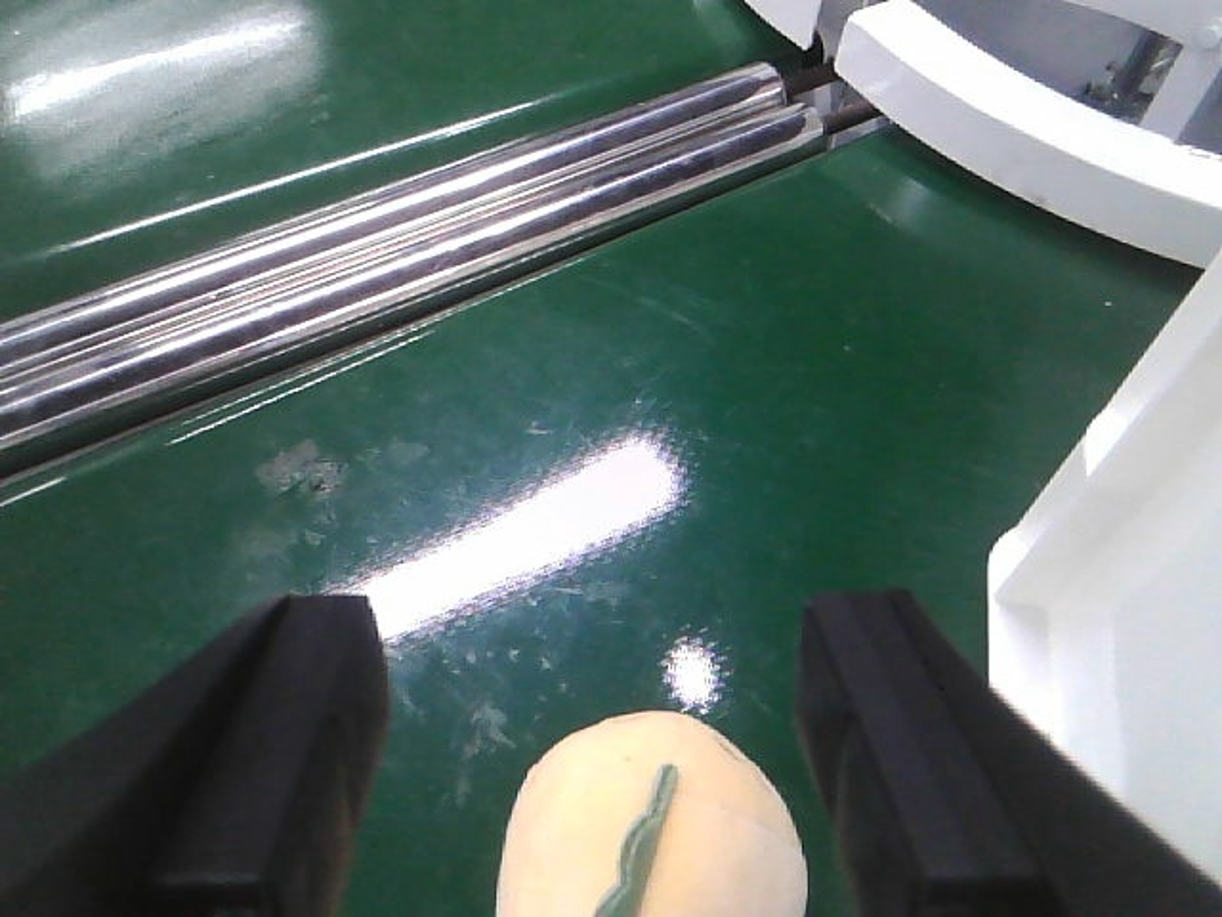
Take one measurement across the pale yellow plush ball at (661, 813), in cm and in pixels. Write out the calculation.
True size ≈ 7.2 cm
Opposite edges: (512, 813), (787, 813)
Size in pixels = 787 − 512 = 275 px
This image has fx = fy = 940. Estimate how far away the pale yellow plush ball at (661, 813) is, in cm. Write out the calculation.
Distance from the camera = focal length × true size / size in pixels = 940 × 7.2 / 275 = 24.6 cm
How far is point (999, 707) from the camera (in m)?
0.084
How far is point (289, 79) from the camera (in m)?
0.530
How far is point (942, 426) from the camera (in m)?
0.385
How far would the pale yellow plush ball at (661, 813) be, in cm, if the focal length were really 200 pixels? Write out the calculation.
Distance from the camera = focal length × true size / size in pixels = 200 × 7.2 / 275 = 5.2 cm
